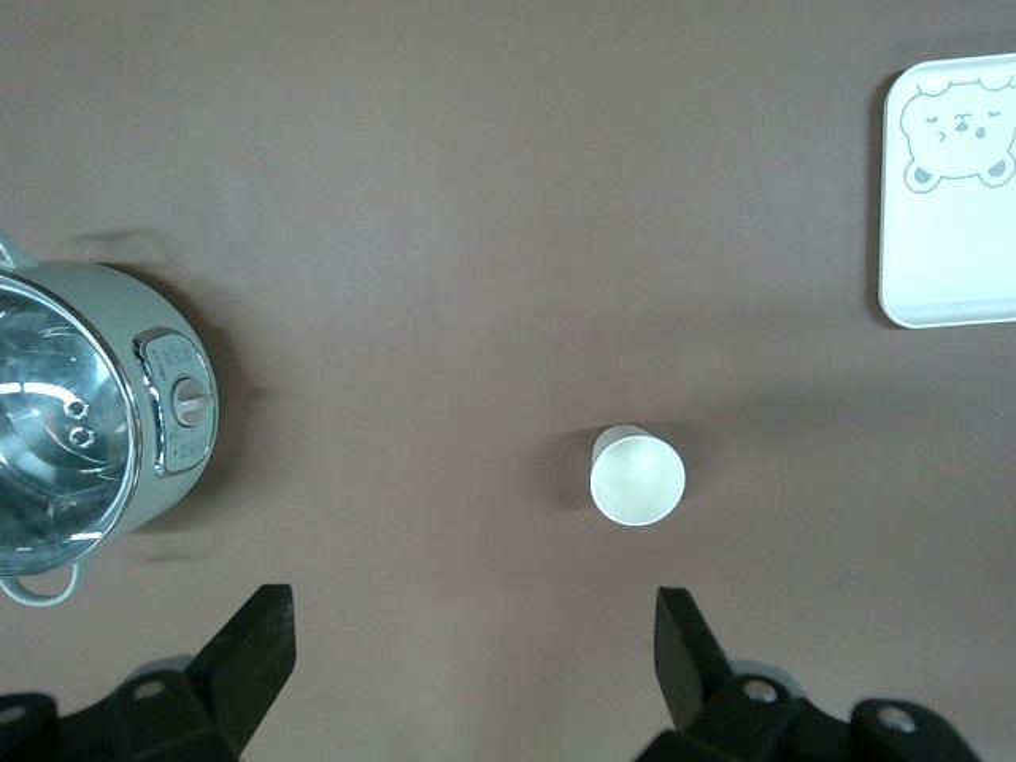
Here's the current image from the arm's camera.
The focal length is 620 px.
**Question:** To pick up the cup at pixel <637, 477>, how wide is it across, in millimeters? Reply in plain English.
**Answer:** I'd say 76 mm.

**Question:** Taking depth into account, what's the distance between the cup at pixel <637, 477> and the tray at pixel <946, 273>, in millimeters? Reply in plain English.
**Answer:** I'd say 334 mm.

